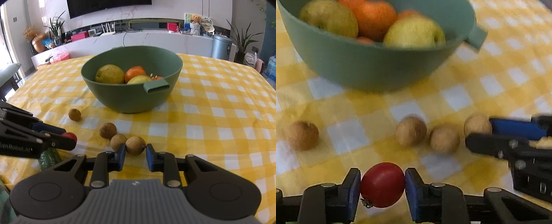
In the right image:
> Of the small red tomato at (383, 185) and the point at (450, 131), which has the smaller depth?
small red tomato at (383, 185)
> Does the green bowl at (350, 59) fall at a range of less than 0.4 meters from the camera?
yes
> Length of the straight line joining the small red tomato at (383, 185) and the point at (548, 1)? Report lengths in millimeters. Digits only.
2646
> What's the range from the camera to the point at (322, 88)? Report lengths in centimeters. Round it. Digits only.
23
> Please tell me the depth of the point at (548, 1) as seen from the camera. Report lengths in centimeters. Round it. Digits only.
212
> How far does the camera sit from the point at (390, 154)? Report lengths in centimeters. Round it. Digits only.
21
